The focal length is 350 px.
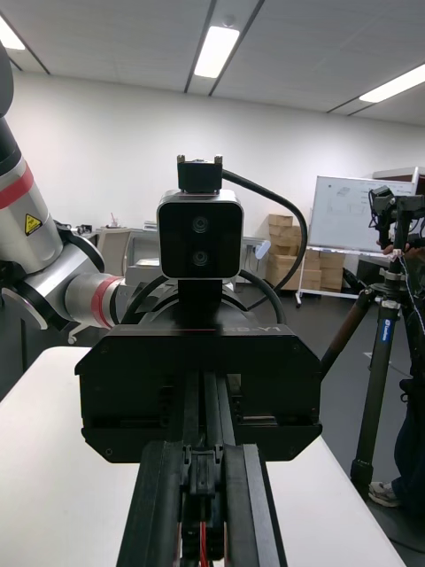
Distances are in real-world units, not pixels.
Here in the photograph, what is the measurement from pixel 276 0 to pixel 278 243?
2.943 metres

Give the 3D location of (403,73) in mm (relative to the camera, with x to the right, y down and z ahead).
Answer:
(2131, -2304, 3748)

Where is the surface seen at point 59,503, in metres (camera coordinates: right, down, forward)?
(-0.233, 0.346, 0.543)

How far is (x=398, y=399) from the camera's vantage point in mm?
2498

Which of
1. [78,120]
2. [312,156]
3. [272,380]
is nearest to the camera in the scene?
[272,380]

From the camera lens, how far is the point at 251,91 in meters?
4.662

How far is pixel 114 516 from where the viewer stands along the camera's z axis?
530 mm

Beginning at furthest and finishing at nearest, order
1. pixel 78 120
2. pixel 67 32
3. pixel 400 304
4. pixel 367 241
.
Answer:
pixel 78 120 → pixel 367 241 → pixel 67 32 → pixel 400 304

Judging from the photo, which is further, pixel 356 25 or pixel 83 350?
pixel 356 25

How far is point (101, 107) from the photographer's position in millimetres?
4753

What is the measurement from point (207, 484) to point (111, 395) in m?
0.083

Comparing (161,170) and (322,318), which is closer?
(322,318)

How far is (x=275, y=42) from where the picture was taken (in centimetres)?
336.2

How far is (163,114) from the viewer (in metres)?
4.868

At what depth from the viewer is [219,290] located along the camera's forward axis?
0.211 metres

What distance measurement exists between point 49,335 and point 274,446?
3.298m

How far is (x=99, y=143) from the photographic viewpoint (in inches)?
189.36

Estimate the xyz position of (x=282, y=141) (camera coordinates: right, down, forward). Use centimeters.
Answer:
(111.5, -212.2, 513.8)

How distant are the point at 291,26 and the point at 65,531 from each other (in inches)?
150.72

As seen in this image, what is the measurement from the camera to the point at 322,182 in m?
4.293

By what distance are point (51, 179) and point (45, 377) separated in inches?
179.76

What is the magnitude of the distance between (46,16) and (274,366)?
436.8cm

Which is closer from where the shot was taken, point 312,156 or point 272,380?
point 272,380
